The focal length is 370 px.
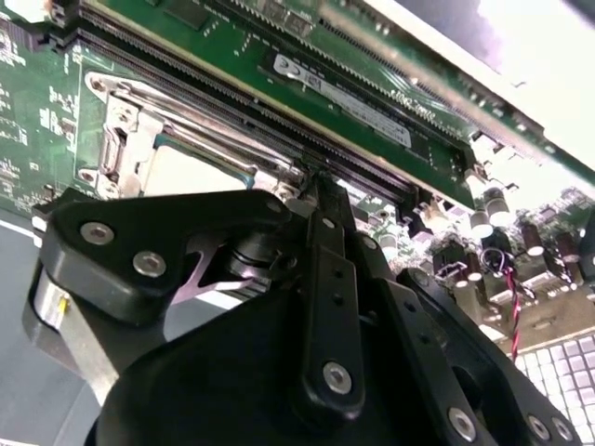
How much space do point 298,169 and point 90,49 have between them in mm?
86

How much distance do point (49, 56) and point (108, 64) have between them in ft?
0.071

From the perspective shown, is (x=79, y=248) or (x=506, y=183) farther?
(x=506, y=183)

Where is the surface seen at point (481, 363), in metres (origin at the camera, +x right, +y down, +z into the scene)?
(0.049, 0.038, 0.097)

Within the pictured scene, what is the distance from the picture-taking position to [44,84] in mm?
140

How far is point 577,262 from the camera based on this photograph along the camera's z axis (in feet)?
0.531

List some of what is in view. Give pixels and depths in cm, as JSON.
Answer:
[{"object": "cpu", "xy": [187, 167], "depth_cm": 15.3}]

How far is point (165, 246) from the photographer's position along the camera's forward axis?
3.18 inches

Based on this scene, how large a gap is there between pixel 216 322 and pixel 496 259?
0.133 metres

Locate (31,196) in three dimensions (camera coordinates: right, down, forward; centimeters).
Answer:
(-14.3, -1.3, 19.6)

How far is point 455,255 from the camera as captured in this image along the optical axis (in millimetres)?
170

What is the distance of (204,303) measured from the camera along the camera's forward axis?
0.812ft

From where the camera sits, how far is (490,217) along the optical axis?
149 mm

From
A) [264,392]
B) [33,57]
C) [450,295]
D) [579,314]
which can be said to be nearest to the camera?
[264,392]

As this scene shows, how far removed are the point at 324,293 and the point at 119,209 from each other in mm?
50

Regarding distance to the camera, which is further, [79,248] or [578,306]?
[578,306]

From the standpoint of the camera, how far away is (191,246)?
3.58 inches

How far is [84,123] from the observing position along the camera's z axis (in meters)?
0.152
